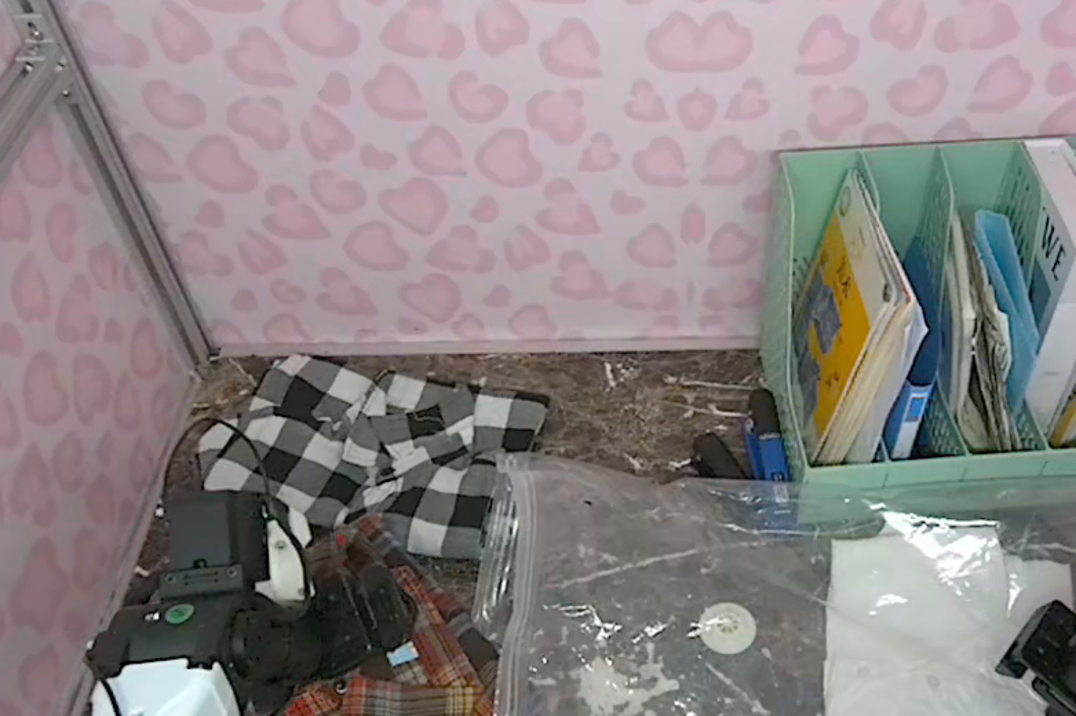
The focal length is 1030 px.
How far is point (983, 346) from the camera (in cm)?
93.4
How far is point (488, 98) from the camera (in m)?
1.03
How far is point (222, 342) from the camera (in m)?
1.27
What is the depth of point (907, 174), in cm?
105.4
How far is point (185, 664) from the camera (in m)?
0.55
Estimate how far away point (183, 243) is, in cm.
116.2
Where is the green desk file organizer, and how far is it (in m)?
(932, 318), 0.894 m
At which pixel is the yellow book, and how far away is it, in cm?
(860, 322), 95.7 cm
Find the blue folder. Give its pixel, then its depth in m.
(1005, 280), 0.946 m
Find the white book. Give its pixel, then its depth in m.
(1073, 335), 1.011 m
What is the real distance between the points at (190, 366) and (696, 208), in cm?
64.5
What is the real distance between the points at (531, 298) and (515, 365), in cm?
8.2
